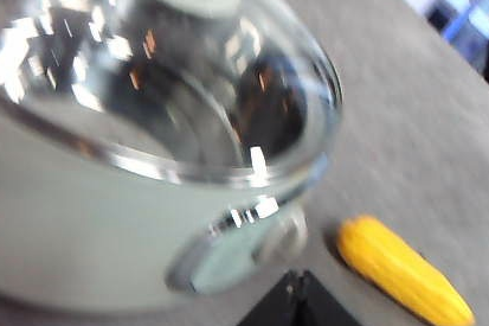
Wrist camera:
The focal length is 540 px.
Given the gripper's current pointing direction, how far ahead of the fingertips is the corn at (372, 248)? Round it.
Looks like 29 cm.

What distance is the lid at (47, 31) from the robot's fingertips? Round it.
The fingertips are 30 cm from the lid at (47, 31).

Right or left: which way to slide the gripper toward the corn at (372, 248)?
Confirmed: right.

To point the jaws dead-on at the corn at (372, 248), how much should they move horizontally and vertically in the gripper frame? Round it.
The sideways and vertical offset from the gripper's axis to the corn at (372, 248) is 6 cm right and 13 cm down.

